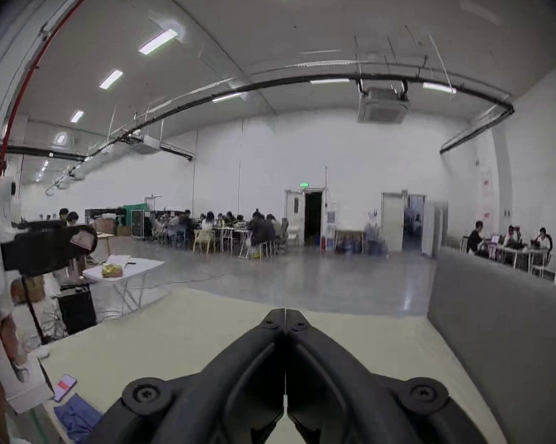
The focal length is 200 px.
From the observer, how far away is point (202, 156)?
8.560m

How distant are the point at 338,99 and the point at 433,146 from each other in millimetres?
4049

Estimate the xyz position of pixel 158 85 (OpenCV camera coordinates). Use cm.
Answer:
(-381.1, -434.5, 471.6)

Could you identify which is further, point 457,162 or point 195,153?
point 195,153

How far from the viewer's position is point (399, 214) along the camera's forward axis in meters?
6.403

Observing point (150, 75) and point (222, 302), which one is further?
point (150, 75)

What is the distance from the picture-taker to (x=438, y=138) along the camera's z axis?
18.819 feet

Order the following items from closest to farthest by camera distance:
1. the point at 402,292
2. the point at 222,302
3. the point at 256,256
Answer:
the point at 222,302
the point at 402,292
the point at 256,256

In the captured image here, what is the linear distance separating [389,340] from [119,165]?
570.91 inches

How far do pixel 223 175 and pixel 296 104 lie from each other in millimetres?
4143

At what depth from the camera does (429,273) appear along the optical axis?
3.721 meters

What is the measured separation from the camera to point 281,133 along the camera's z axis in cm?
753.1

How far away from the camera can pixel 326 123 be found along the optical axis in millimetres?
7032

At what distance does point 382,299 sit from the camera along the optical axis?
259.6cm

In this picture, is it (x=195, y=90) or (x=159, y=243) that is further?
(x=159, y=243)

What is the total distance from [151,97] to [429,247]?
420.97 inches

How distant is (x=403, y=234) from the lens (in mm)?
6565

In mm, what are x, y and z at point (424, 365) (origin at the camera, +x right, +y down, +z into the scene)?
(680, 666, 606)

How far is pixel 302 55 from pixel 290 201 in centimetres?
497.2

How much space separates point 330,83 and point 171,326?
709.0cm

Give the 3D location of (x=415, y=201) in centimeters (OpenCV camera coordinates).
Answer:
(510.5, -82.9, 633.5)

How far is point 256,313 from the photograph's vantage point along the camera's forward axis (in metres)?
1.274

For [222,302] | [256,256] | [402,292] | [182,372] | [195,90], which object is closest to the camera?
[182,372]
